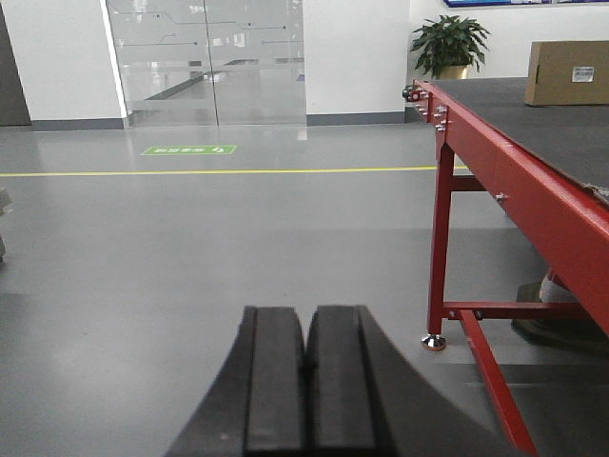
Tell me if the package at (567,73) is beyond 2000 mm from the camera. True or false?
false
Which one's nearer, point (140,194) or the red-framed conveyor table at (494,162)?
red-framed conveyor table at (494,162)
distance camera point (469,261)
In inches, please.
78.3
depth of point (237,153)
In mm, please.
3733
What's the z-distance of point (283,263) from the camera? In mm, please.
2048
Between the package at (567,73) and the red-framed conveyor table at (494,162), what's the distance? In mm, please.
443
